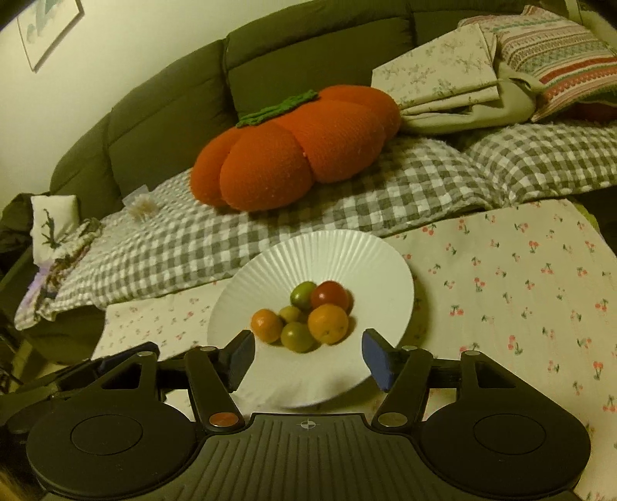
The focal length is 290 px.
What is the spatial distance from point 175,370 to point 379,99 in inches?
16.79

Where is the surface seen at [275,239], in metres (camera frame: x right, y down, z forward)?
(-0.046, -0.036, 0.379)

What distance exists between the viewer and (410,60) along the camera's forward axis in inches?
18.82

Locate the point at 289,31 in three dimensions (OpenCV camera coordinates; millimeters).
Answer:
(-57, -678, 624)

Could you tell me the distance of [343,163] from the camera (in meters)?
0.34

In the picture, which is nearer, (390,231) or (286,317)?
(286,317)

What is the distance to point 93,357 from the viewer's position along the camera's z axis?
39.0 cm

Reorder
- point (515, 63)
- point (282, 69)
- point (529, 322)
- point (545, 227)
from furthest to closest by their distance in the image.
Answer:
1. point (282, 69)
2. point (515, 63)
3. point (545, 227)
4. point (529, 322)

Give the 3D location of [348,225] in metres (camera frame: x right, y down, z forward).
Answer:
(0.048, -0.052, 0.353)

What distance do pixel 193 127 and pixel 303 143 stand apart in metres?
0.64

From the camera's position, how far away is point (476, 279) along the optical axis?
0.844ft

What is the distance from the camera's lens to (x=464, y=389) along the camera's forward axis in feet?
0.21

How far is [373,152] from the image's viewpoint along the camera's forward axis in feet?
1.12

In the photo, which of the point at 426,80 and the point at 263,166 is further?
the point at 426,80

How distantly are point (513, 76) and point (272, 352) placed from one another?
21.88 inches

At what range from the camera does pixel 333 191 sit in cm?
38.4

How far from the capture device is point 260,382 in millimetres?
232

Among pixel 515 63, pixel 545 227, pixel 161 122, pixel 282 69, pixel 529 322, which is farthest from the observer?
pixel 161 122

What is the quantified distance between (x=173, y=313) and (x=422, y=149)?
463mm

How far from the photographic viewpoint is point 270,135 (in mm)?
346

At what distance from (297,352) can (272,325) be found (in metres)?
0.04

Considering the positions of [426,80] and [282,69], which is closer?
[426,80]

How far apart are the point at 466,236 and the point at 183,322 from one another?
0.38 metres
